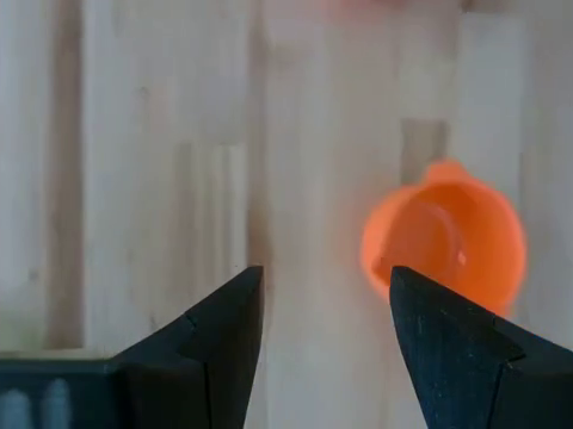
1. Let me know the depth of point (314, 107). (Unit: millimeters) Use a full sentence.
Point (314, 107) is at a depth of 230mm.
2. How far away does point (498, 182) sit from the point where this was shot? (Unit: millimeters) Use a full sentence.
The z-distance from the camera to point (498, 182) is 247mm.
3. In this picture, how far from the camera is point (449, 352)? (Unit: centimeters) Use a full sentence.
The range from the camera to point (449, 352) is 7.4cm.
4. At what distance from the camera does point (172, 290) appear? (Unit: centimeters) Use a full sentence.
The camera is separated from point (172, 290) by 22.0cm.
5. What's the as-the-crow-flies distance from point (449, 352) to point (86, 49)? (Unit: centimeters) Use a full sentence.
Taking depth into account, point (449, 352) and point (86, 49) are 22.9cm apart.
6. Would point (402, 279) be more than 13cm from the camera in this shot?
no
